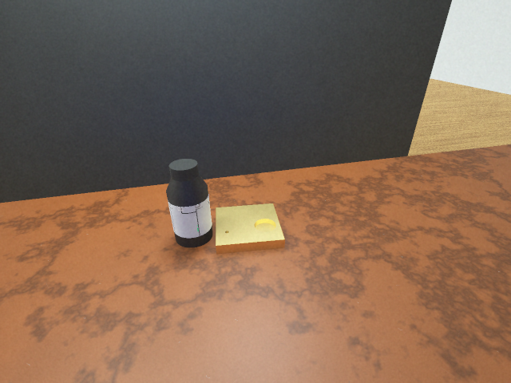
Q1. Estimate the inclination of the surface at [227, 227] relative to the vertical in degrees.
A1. 90

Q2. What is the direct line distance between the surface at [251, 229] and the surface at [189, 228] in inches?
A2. 3

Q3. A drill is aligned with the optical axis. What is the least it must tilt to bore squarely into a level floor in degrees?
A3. 60

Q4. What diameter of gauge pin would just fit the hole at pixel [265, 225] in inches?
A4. 1

